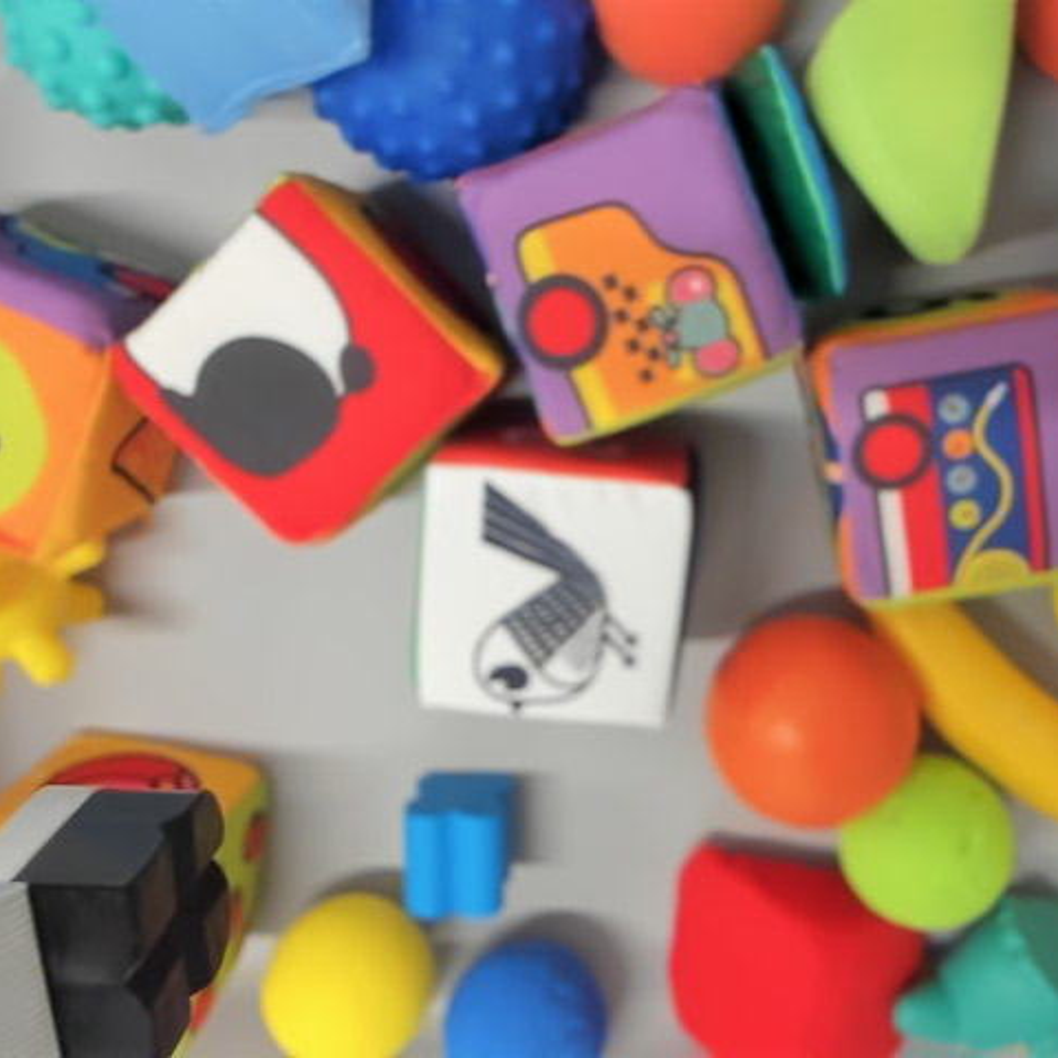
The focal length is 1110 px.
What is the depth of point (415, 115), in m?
0.30
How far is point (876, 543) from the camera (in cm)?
32.6
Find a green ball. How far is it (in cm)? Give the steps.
Position in the image: (926, 858)
Edges: (870, 909), (997, 793)
Size in pixels = √((997 − 870)² + (909 − 793)²) = 172 px
Actual size ≈ 6.0 cm
Distance = focal length × actual size ÷ size in pixels = 1110 × 6.0 ÷ 172 = 38.7 cm
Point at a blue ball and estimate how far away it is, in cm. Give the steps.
Position in the image: (525, 1001)
Edges: (452, 999), (602, 999)
Size in pixels = 602 − 452 = 150 px
Actual size ≈ 5.5 cm
Distance = focal length × actual size ÷ size in pixels = 1110 × 5.5 ÷ 150 = 40.7 cm
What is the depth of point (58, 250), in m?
0.35
